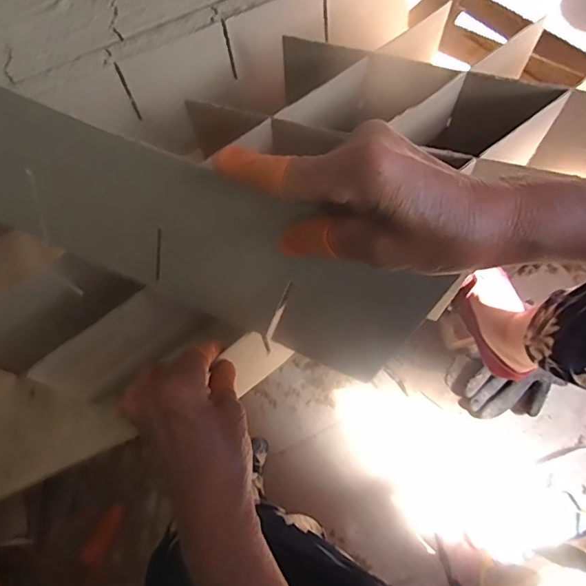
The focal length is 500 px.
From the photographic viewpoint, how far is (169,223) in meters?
0.308

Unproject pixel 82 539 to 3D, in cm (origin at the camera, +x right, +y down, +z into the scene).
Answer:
(-22.4, 26.0, 52.3)

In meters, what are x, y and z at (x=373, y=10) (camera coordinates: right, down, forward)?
(0.092, -0.327, 0.573)

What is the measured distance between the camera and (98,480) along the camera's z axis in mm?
539

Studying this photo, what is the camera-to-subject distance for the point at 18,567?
52.0 cm

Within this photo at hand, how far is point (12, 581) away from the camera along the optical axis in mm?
518

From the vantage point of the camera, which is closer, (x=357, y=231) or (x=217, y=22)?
(x=357, y=231)

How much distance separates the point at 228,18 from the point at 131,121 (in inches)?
5.83

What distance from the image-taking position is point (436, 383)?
833 millimetres

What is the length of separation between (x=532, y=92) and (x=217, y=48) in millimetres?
311

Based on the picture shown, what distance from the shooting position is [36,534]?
0.490 meters

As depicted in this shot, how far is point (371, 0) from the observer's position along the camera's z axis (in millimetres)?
560

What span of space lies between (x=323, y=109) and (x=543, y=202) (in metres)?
0.334

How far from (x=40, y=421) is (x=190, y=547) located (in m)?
0.282

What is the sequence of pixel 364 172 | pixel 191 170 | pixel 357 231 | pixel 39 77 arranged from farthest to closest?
1. pixel 39 77
2. pixel 191 170
3. pixel 357 231
4. pixel 364 172

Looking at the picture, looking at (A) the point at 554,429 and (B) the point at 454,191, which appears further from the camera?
(A) the point at 554,429

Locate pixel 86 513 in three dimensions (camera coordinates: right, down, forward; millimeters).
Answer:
(-220, 233, 524)

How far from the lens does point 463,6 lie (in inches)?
24.21

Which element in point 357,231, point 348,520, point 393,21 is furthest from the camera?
point 348,520

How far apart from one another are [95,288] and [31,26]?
0.284 metres

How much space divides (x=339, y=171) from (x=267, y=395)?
0.674 metres

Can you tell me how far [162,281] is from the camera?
359mm

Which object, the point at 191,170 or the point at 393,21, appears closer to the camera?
the point at 191,170
